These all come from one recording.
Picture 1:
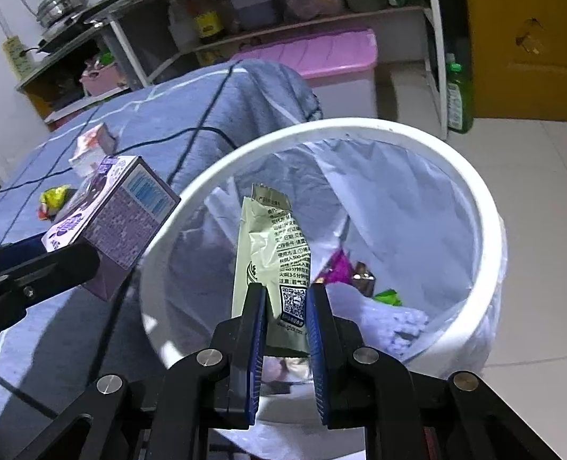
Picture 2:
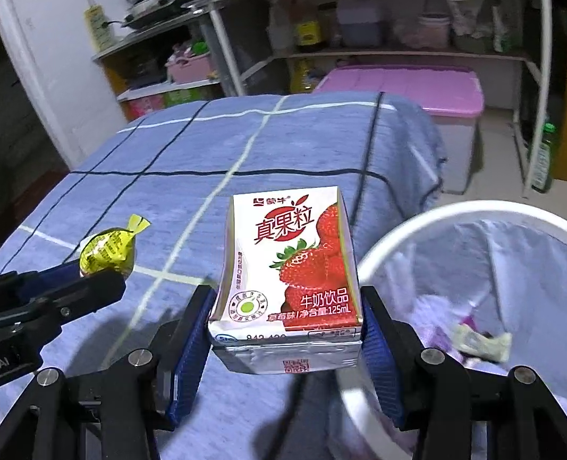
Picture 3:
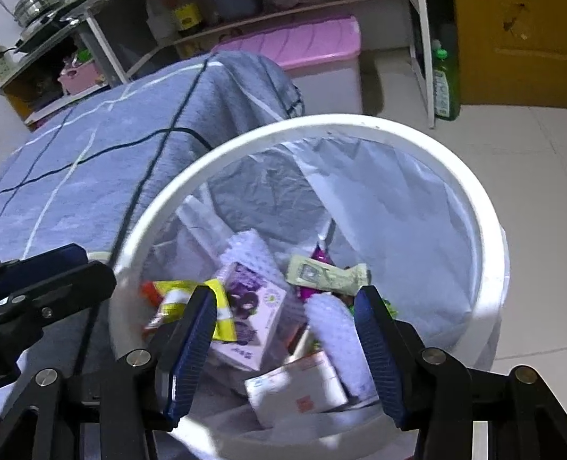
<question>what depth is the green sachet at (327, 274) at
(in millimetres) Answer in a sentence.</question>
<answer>From where the picture was taken, the green sachet at (327, 274) is about 295mm away.</answer>
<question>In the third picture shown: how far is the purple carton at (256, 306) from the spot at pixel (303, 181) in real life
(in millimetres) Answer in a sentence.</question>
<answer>The actual distance between the spot at pixel (303, 181) and the purple carton at (256, 306) is close to 120mm.</answer>
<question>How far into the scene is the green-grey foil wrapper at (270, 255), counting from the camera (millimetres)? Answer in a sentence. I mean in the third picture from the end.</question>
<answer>The camera sees the green-grey foil wrapper at (270, 255) at a depth of 141mm.</answer>
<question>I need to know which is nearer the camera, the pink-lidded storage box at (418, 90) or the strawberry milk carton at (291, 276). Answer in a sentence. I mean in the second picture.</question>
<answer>Comparing how far the pink-lidded storage box at (418, 90) and the strawberry milk carton at (291, 276) are from the camera, the nearer is the strawberry milk carton.</answer>
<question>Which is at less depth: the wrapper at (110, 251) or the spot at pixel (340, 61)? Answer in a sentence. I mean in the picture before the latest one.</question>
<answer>Of the wrapper at (110, 251) and the spot at pixel (340, 61), the lower depth value goes to the wrapper at (110, 251).</answer>
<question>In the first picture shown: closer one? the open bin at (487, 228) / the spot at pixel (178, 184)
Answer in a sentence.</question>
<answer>Between the spot at pixel (178, 184) and the open bin at (487, 228), the nearer to the camera turns out to be the open bin at (487, 228).</answer>
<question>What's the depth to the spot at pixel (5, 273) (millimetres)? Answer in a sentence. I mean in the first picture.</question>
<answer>The spot at pixel (5, 273) sits 99mm from the camera.</answer>
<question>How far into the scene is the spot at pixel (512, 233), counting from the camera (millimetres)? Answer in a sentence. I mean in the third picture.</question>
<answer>The spot at pixel (512, 233) lies at roughly 654mm from the camera.</answer>
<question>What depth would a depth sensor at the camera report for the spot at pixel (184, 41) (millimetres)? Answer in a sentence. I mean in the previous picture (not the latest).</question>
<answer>The distance between the lens and the spot at pixel (184, 41) is 1124mm.</answer>
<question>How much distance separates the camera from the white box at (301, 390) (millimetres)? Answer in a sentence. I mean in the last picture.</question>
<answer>The white box at (301, 390) has a depth from the camera of 171mm.</answer>
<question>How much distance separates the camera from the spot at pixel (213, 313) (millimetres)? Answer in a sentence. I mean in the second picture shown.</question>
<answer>From the look of it, the spot at pixel (213, 313) is 107mm from the camera.</answer>
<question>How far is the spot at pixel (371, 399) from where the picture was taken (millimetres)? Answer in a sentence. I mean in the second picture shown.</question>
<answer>The range from the camera to the spot at pixel (371, 399) is 175mm.</answer>
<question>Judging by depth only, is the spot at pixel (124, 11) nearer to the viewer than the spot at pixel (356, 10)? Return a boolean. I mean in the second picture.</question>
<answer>False</answer>
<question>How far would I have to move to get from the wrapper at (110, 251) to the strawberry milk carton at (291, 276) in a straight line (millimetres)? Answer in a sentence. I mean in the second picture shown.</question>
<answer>Measured point to point, the wrapper at (110, 251) and the strawberry milk carton at (291, 276) are 100mm apart.</answer>
